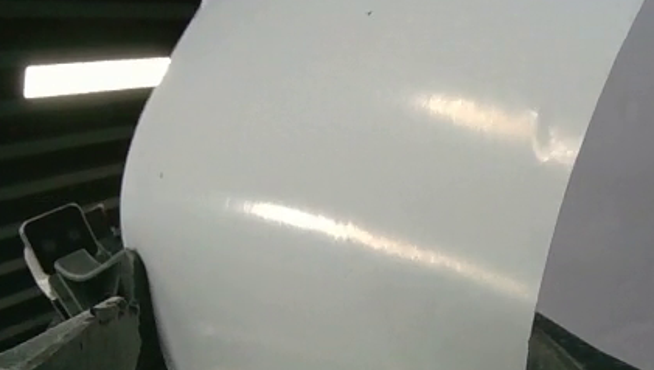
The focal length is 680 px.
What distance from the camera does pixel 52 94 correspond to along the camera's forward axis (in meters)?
2.169

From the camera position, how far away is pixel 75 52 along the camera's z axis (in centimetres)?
223.1

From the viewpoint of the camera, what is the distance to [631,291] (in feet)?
2.097

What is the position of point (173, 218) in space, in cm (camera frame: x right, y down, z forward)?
(-6.4, 1.4, 28.5)

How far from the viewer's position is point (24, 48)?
82.43 inches

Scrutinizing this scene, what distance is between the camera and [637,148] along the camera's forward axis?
0.613m

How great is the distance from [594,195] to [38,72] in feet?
6.254

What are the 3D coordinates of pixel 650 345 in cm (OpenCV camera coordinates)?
(31.6, 15.7, 63.8)

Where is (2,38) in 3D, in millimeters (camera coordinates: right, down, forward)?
(-953, -429, 2031)

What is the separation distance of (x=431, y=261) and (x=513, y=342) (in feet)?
0.094

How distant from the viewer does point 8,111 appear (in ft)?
6.851

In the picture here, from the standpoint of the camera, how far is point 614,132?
2.043 ft

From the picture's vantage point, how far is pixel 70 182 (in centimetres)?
237.9

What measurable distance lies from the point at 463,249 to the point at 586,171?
0.548 m

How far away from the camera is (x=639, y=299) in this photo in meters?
0.636
